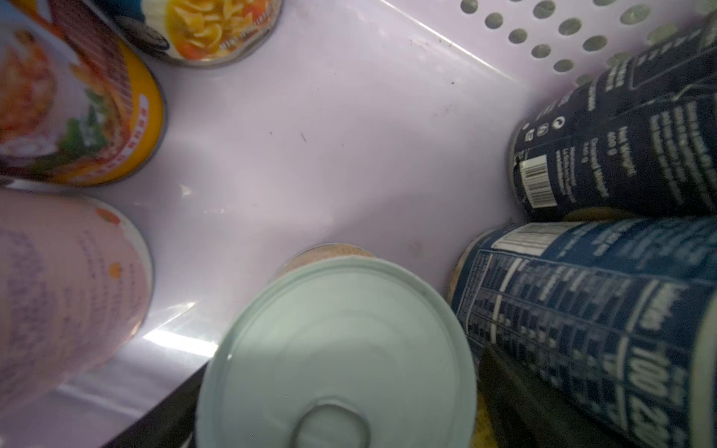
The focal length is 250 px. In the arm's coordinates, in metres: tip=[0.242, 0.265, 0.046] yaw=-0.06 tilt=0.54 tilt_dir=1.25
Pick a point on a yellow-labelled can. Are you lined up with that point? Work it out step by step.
Yellow-labelled can: pixel (78, 97)
Spot straight below the gripper: (361, 361)
Gap right in the image ≈ -0.094 m
Gap up in the image ≈ 0.085 m
Image right, in the arm's axes = (cos(yaw), sin(yaw)) = (cos(-0.06), sin(-0.06)) = (0.998, -0.060)
Image up, in the arm's axes = (-sin(yaw), cos(yaw)) = (0.060, 0.998)
Move = gap right × image right + gap up × image up = -0.094 × (0.998, -0.060) + 0.085 × (0.060, 0.998) = (-0.089, 0.090) m
New position = tip + move = (0.242, 0.265) + (-0.089, 0.090) = (0.153, 0.355) m
Length of the move = √((-0.089)² + 0.090²) = 0.127 m
Lined up (within 0.02 m)? 0.127 ≥ 0.02, so no
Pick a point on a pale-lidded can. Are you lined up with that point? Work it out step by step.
Pale-lidded can: pixel (338, 341)
Spot straight below the gripper: (361, 361)
Gap right in the image ≈ -0.011 m
Gap up in the image ≈ 0.016 m
Image right, in the arm's axes = (cos(yaw), sin(yaw)) = (cos(-0.06), sin(-0.06)) = (0.998, -0.060)
Image up, in the arm's axes = (-sin(yaw), cos(yaw)) = (0.060, 0.998)
Move = gap right × image right + gap up × image up = -0.011 × (0.998, -0.060) + 0.016 × (0.060, 0.998) = (-0.010, 0.017) m
New position = tip + move = (0.242, 0.265) + (-0.010, 0.017) = (0.232, 0.282) m
Length of the move = √((-0.010)² + 0.017²) = 0.01972 m
Lined up (within 0.02 m)? 0.01972 < 0.02, so yes
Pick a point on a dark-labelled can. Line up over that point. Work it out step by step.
Dark-labelled can: pixel (620, 146)
Spot straight below the gripper: (361, 361)
Gap right in the image ≈ 0.087 m
Gap up in the image ≈ 0.073 m
Image right, in the arm's axes = (cos(yaw), sin(yaw)) = (cos(-0.06), sin(-0.06)) = (0.998, -0.060)
Image up, in the arm's axes = (-sin(yaw), cos(yaw)) = (0.060, 0.998)
Move = gap right × image right + gap up × image up = 0.087 × (0.998, -0.060) + 0.073 × (0.060, 0.998) = (0.091, 0.068) m
New position = tip + move = (0.242, 0.265) + (0.091, 0.068) = (0.333, 0.333) m
Length of the move = √(0.091² + 0.068²) = 0.114 m
Lined up before the move (within 0.02 m)? 0.114 ≥ 0.02, so no
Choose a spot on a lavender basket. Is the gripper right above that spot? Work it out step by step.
Lavender basket: pixel (543, 34)
Spot straight below the gripper: (361, 361)
Gap right in the image ≈ 0.088 m
Gap up in the image ≈ 0.135 m
Image right, in the arm's axes = (cos(yaw), sin(yaw)) = (cos(-0.06), sin(-0.06)) = (0.998, -0.060)
Image up, in the arm's axes = (-sin(yaw), cos(yaw)) = (0.060, 0.998)
Move = gap right × image right + gap up × image up = 0.088 × (0.998, -0.060) + 0.135 × (0.060, 0.998) = (0.096, 0.129) m
New position = tip + move = (0.242, 0.265) + (0.096, 0.129) = (0.338, 0.394) m
Length of the move = √(0.096² + 0.129²) = 0.161 m
Lined up (within 0.02 m)? 0.161 ≥ 0.02, so no
